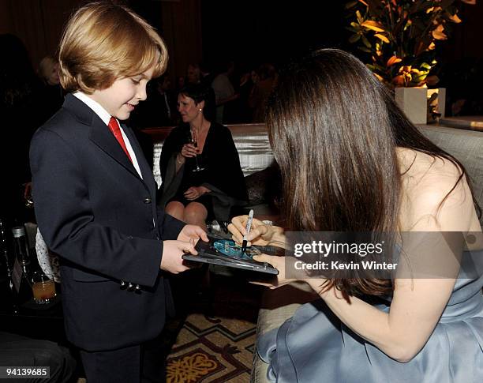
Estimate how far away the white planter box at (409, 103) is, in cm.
252.1
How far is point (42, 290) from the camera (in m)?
2.09
